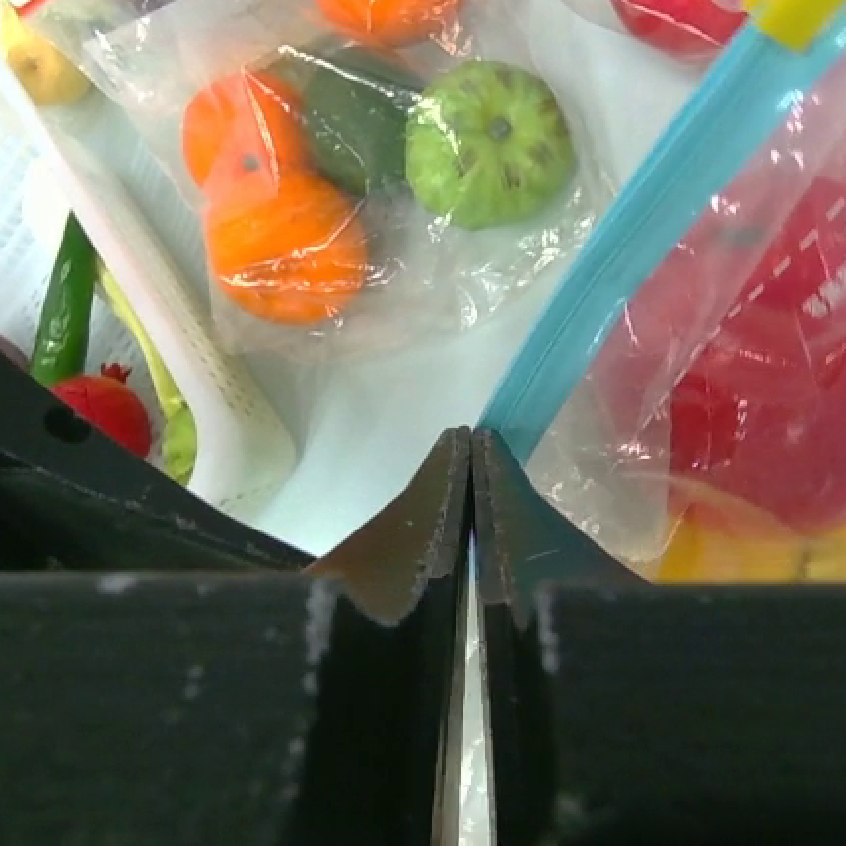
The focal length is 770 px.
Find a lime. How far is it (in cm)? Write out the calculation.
Pixel: (493, 141)
Edges: (407, 145), (572, 145)
Span in pixels = 572 - 407 = 165 px
Physical span ≈ 7.1 cm
Depth = focal length · physical span / span in pixels = 770 · 7.1 / 165 = 33.1 cm
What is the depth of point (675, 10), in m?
0.27
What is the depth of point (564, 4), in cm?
34.6
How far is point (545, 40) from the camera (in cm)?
34.3
